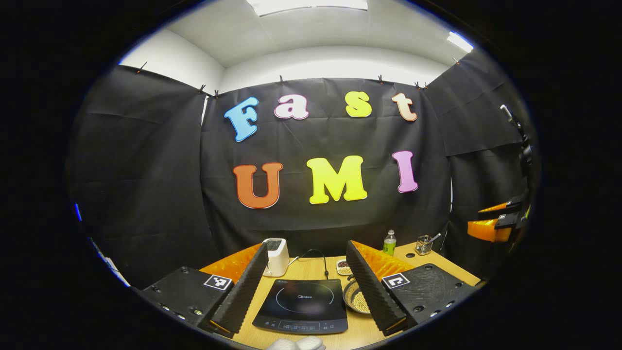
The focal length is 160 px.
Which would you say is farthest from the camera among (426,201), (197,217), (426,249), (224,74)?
(224,74)

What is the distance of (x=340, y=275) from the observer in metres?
0.554

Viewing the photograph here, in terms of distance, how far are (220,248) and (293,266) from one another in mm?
536

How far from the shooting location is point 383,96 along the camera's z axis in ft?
2.896

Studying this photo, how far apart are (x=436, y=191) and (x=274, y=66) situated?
71.97 inches

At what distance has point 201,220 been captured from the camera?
754mm

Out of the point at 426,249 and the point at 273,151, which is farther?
the point at 273,151

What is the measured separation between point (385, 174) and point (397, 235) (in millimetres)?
449

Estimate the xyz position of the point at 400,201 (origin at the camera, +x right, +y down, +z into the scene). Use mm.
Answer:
(554, 162, 830)

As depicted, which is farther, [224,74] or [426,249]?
[224,74]

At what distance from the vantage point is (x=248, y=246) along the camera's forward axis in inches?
32.38

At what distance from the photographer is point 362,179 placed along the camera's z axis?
0.859m

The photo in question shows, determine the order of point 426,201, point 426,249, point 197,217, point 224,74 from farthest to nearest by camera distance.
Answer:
1. point 224,74
2. point 426,201
3. point 197,217
4. point 426,249

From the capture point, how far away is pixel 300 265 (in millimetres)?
676

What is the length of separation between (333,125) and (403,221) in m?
0.816

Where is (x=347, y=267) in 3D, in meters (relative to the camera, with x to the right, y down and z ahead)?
(0.175, 0.476, 0.603)

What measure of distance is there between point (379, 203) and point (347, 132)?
1.699 ft

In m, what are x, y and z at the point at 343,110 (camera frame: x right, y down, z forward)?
(0.213, -0.487, 0.886)

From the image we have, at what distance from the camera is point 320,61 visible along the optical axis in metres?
1.049

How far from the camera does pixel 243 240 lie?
32.56 inches

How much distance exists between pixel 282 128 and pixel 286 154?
192 mm

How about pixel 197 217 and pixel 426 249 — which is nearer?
pixel 426 249

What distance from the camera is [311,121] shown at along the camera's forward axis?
34.87 inches
